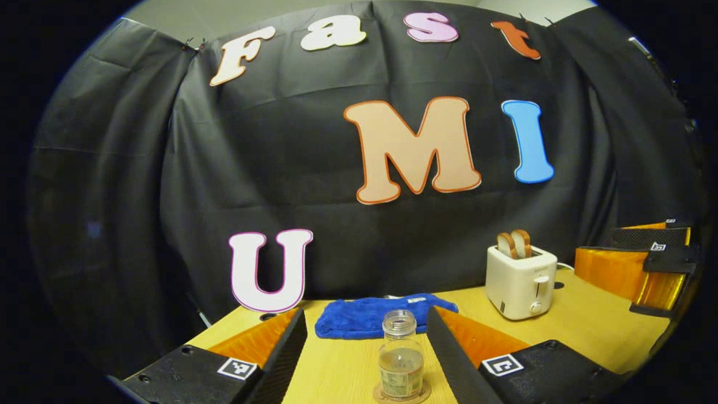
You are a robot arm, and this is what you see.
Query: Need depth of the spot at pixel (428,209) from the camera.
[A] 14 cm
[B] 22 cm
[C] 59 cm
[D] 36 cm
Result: [C] 59 cm
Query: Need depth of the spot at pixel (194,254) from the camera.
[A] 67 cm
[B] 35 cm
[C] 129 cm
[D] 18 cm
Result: [A] 67 cm
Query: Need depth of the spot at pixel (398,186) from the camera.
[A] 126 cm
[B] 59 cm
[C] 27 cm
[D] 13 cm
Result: [B] 59 cm
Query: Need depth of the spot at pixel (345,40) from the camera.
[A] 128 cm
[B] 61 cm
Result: [B] 61 cm
